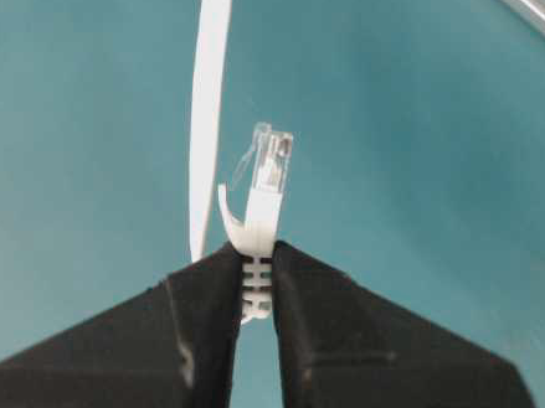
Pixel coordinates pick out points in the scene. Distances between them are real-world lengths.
1. How far is the spot at pixel 356,185 located from the spot at pixel 324,87?
1.2 inches
2. What's the camera depth reading for the spot at pixel 510,137?
8.9 inches
3. I'd like the distance from the camera to the spot at pixel 205,79.
9.3 inches
